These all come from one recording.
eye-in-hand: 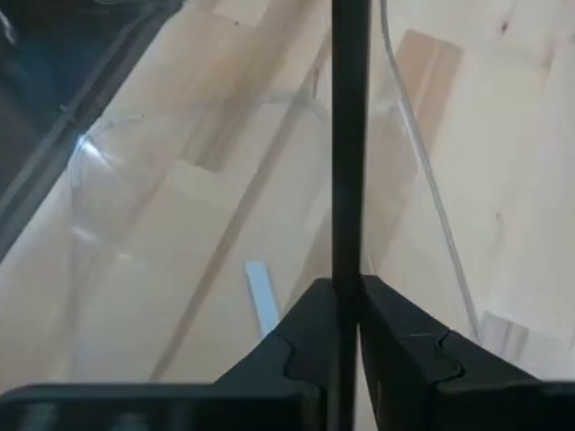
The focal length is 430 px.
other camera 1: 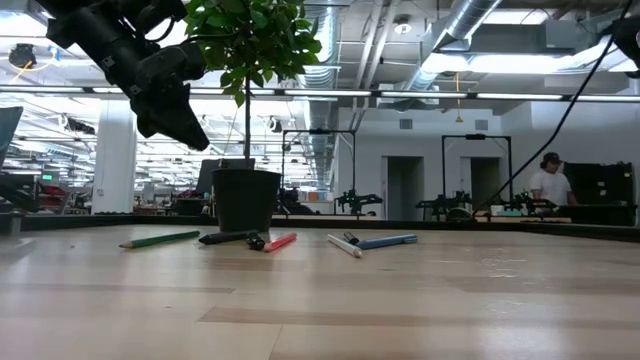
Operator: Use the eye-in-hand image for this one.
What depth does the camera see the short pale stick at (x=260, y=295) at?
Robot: approx. 0.214 m
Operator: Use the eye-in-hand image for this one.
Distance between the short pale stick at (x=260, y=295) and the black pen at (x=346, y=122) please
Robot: approx. 0.142 m
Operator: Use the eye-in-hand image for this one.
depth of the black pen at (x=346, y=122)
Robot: approx. 0.087 m
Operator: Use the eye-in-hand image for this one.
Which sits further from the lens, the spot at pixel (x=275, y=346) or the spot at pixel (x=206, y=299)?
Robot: the spot at pixel (x=206, y=299)
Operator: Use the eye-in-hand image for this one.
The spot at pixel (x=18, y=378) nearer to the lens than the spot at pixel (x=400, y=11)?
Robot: yes
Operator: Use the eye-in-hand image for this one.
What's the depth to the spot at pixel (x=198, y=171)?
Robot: approx. 0.240 m
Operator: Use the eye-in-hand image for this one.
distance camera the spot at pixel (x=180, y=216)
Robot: approx. 0.231 m
